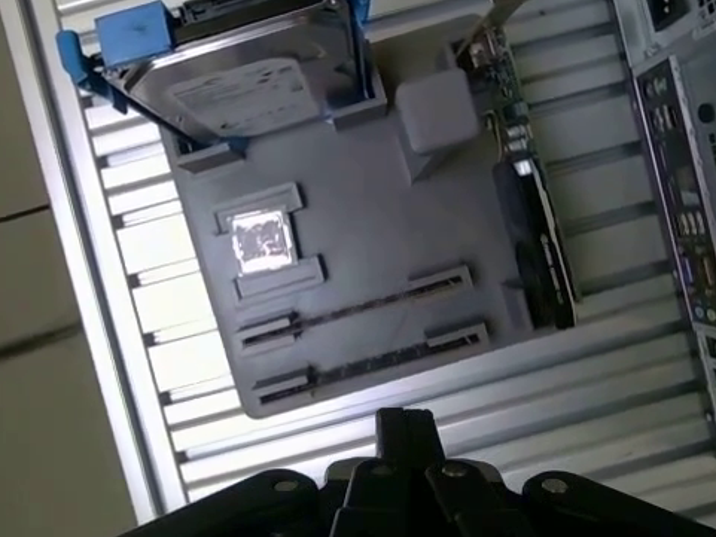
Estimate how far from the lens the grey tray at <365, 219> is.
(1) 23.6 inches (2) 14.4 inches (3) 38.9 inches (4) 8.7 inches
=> (2) 14.4 inches
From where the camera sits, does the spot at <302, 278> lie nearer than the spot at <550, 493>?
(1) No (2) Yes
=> (1) No
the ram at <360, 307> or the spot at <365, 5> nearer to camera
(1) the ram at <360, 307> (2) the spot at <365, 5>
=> (2) the spot at <365, 5>
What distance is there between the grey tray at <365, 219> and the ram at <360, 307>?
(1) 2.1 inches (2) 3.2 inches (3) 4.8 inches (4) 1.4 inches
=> (1) 2.1 inches
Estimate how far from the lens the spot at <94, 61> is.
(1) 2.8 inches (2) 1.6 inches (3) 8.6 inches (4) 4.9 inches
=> (3) 8.6 inches
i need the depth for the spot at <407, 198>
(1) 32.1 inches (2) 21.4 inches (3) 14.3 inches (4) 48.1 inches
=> (3) 14.3 inches
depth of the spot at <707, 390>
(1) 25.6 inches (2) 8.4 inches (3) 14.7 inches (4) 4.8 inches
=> (3) 14.7 inches
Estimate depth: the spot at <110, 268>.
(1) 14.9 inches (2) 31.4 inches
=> (1) 14.9 inches
